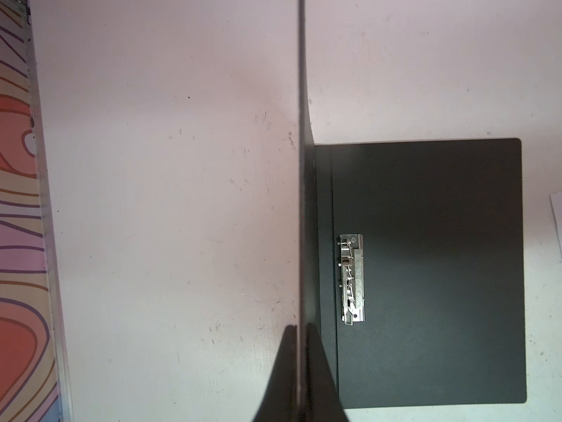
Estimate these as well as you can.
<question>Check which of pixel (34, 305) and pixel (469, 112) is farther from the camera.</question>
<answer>pixel (34, 305)</answer>
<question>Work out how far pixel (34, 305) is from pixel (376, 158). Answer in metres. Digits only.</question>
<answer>0.474</answer>
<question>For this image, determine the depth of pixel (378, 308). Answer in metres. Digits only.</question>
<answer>0.287</answer>
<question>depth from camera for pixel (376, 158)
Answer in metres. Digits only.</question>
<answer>0.284</answer>
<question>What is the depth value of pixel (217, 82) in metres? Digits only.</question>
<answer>0.294</answer>
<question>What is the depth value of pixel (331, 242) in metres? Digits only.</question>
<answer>0.288</answer>
